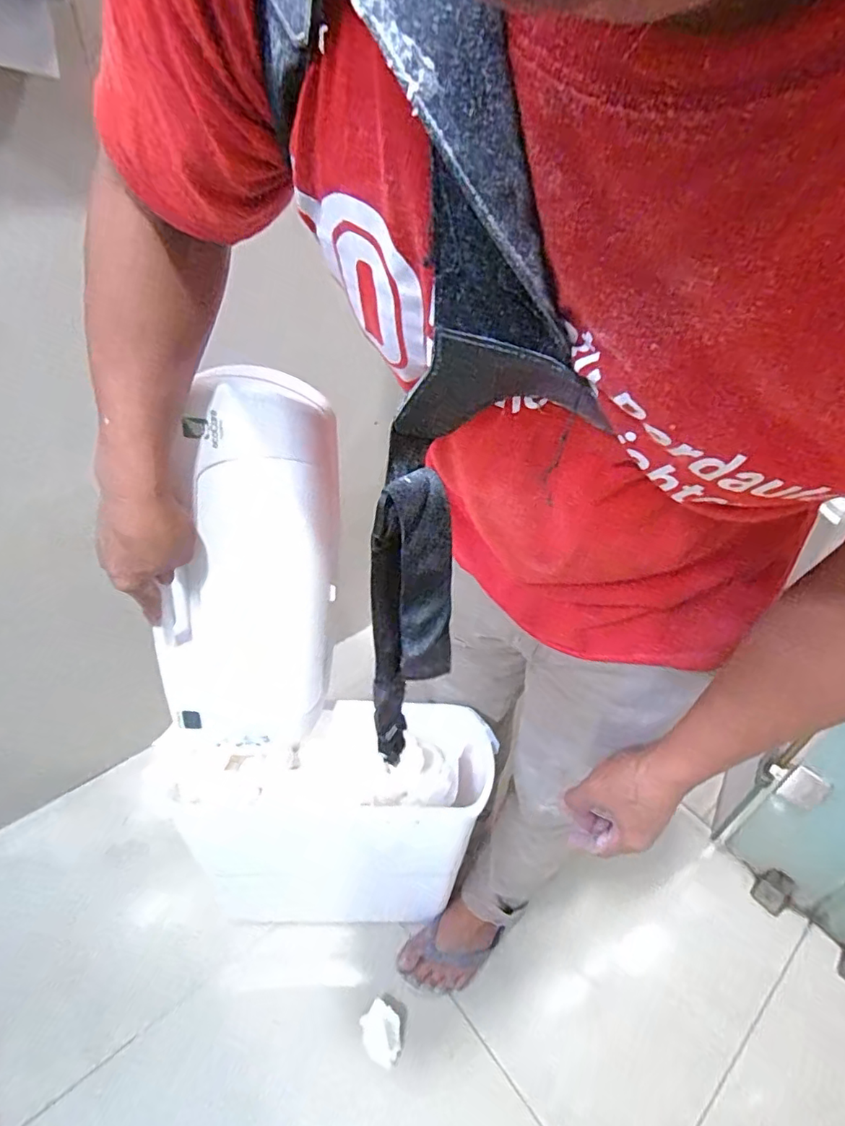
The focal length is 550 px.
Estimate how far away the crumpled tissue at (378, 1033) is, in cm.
83.4
